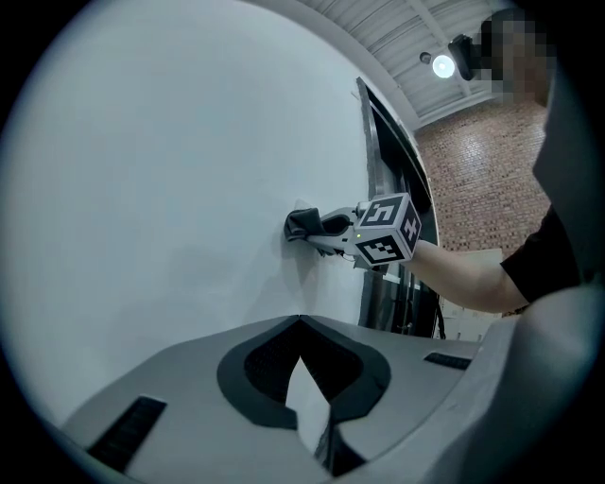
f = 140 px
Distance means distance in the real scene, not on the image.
* **est. distance the point at 378,203 to the point at 207,262:** 292 mm.
* **the point at 231,131/the point at 180,233 farther from lens:** The point at 231,131.
* **the point at 207,262 z distance from camera:** 220 mm.
* **distance from camera to the point at 378,203:** 190 mm.
* **nearer item, the point at 289,242 vs the point at 346,289:** The point at 289,242.
* **the point at 288,321 z-depth:** 92 mm.
* **3D dist the point at 288,321 to the point at 346,289:** 353 mm.
